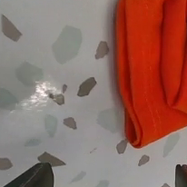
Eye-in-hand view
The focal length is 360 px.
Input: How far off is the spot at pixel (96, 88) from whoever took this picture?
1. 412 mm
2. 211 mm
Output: 2
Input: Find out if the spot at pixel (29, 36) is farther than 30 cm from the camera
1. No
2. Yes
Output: 1
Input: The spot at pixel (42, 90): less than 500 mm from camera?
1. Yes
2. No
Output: 1
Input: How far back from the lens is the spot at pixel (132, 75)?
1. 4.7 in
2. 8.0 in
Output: 2
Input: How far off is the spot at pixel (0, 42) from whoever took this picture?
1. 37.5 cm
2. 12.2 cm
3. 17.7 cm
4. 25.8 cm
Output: 3
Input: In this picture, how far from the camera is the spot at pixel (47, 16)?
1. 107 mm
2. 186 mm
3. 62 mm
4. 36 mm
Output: 2
